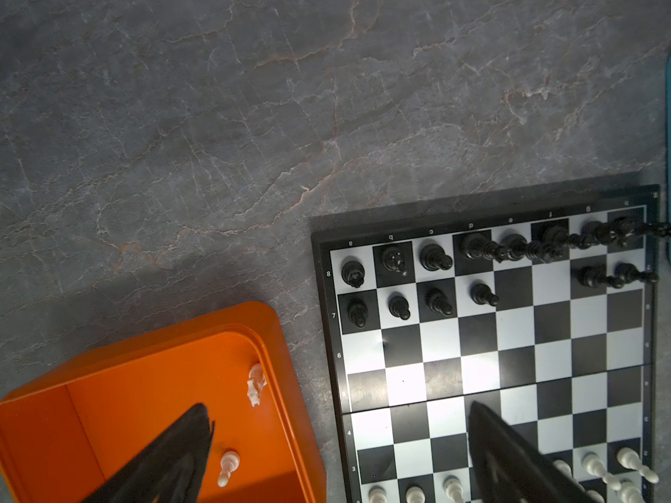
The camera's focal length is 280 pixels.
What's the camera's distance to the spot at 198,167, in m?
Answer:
0.224 m.
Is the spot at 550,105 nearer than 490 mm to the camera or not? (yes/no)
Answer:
Yes.
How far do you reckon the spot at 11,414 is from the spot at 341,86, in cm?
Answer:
31.7 cm.
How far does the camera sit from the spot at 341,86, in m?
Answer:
0.221 m.
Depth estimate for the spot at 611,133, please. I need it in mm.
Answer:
230 mm.
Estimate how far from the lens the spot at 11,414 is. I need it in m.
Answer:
0.192 m.
